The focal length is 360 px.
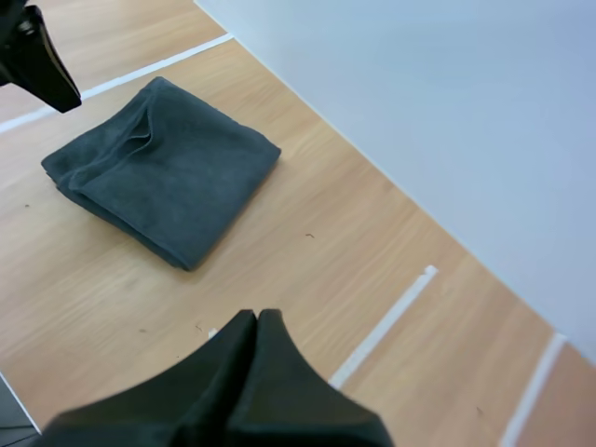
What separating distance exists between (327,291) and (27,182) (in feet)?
1.097

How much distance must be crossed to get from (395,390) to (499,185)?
0.240 meters

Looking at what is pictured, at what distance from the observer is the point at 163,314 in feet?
1.128

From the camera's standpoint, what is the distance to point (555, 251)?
378 millimetres

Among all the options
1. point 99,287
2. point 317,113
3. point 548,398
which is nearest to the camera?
point 99,287

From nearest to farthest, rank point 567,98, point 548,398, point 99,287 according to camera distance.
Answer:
point 567,98
point 99,287
point 548,398

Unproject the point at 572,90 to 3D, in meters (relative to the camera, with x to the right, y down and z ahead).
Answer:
(0.218, -0.110, 0.288)

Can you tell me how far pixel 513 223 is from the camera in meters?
0.394

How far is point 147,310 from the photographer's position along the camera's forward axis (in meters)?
0.342

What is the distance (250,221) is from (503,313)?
323mm

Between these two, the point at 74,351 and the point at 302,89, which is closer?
the point at 74,351

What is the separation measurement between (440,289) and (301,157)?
23.8 cm

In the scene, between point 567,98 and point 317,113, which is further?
point 317,113

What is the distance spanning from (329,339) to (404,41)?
0.315 m

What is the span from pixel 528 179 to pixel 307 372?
0.366 meters

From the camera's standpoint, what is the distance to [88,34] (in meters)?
0.483

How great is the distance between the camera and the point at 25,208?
0.358 meters

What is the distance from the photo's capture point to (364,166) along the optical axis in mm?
490

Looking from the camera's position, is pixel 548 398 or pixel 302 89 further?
pixel 302 89

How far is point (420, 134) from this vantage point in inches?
16.42

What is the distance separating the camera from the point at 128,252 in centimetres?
36.2

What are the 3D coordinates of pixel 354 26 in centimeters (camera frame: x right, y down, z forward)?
(5.8, -22.2, 39.6)

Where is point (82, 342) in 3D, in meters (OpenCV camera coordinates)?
(-0.195, 0.103, 0.317)
